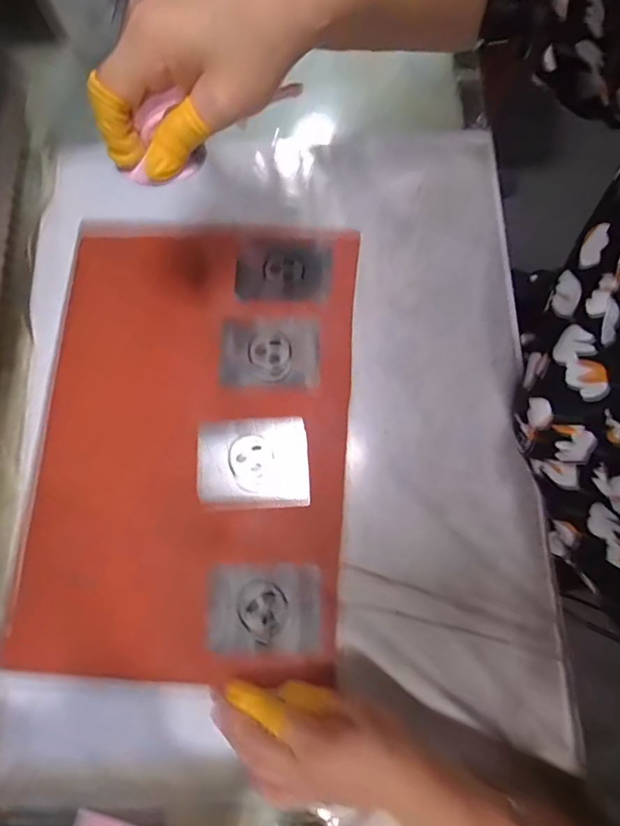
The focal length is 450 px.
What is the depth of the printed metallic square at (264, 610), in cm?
34.8
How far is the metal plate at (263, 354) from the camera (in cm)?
39.1
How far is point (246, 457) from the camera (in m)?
0.373
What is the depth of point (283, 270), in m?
0.401
